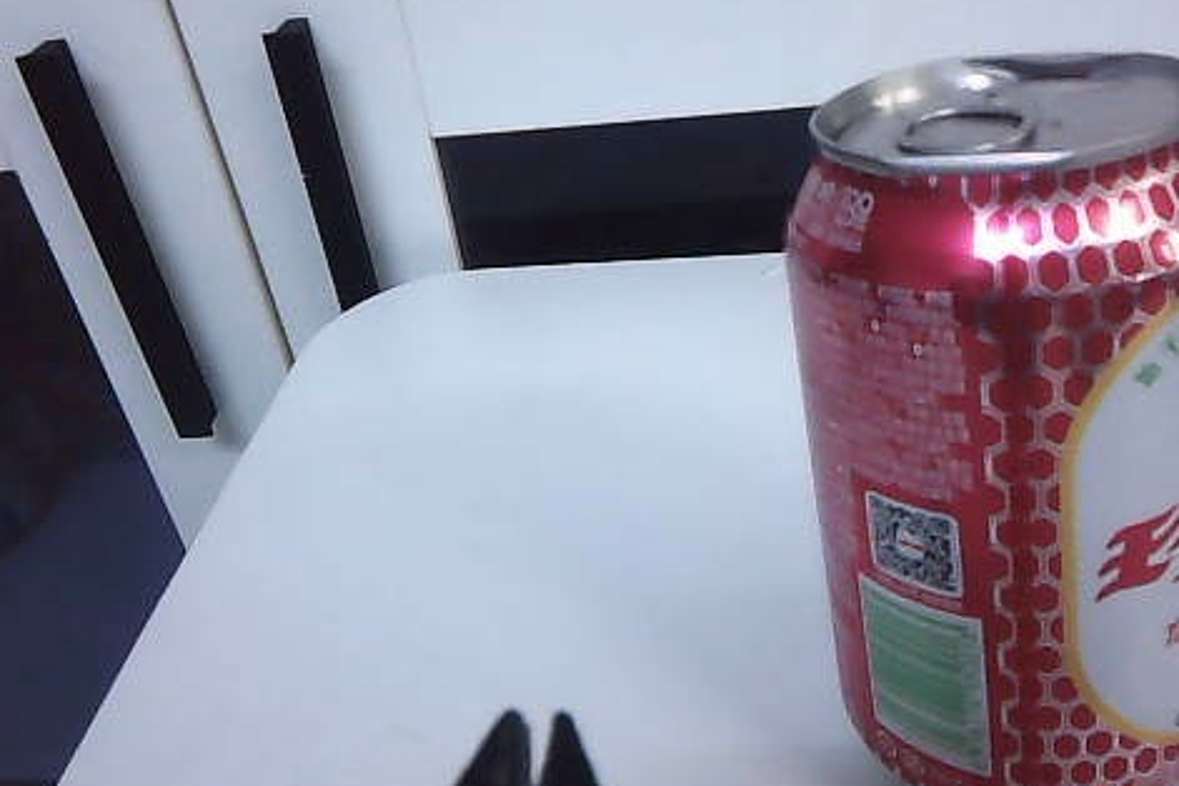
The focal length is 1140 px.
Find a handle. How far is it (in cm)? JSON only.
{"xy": [51, 76], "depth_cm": 34.9}
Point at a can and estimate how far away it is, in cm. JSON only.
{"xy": [1025, 229], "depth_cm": 14.0}
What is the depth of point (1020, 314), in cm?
14.1
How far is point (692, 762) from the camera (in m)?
0.205
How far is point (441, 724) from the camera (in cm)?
21.8
